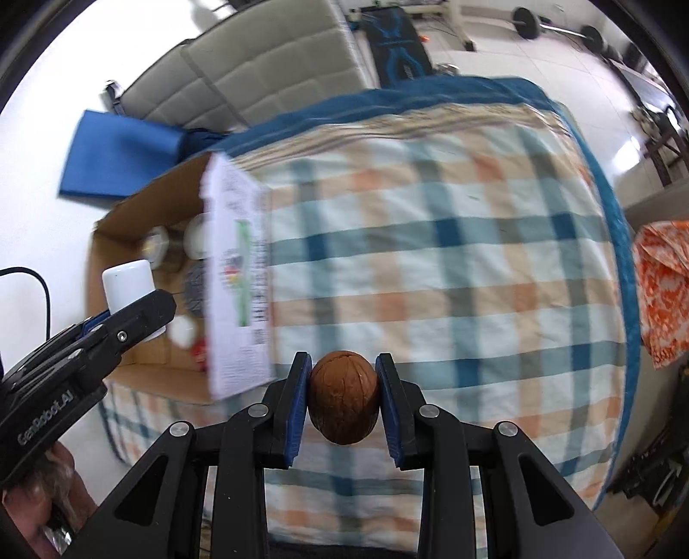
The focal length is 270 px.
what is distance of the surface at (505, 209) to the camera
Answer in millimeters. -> 237
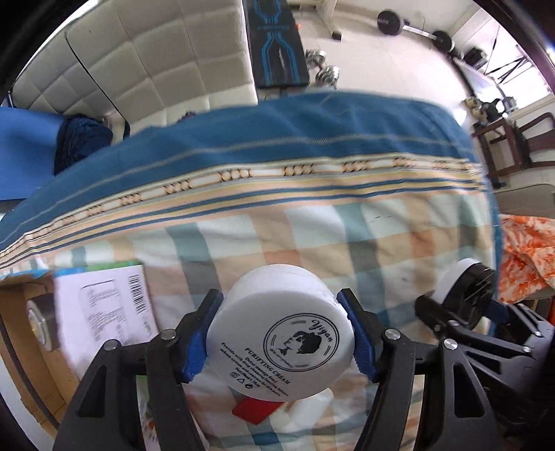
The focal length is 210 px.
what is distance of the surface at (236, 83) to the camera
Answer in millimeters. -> 471
